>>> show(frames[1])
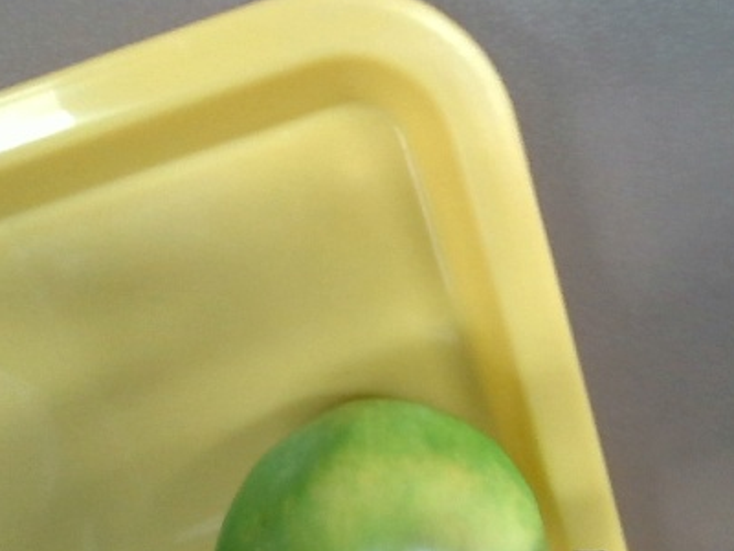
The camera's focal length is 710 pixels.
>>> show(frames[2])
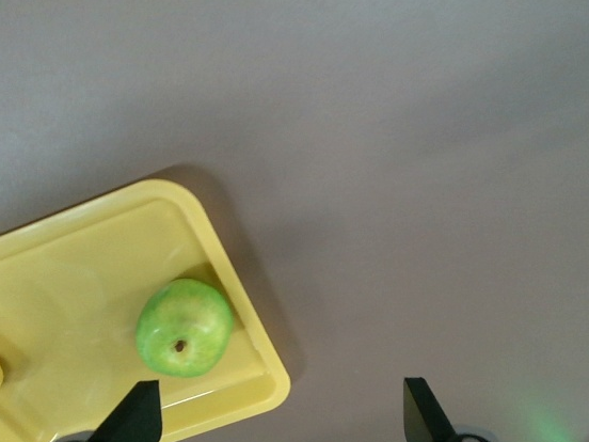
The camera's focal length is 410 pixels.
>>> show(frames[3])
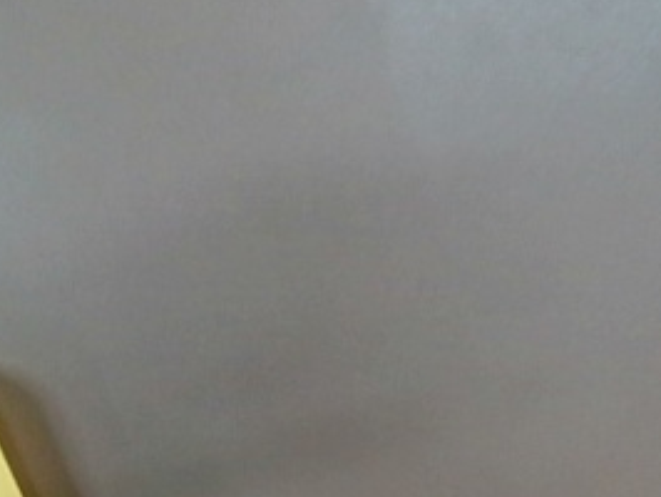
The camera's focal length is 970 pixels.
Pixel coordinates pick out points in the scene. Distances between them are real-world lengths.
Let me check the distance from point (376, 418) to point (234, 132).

About 7.0 in.

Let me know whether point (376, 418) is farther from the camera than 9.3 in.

Yes.

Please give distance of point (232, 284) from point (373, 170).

About 4.0 in.

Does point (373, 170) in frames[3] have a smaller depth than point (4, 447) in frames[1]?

No.

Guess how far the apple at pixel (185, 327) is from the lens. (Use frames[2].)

About 12.8 in.

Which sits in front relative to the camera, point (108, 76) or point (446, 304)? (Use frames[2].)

Point (108, 76).

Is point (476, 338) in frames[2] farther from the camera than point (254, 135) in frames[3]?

No.

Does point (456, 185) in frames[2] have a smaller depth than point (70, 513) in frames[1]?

No.

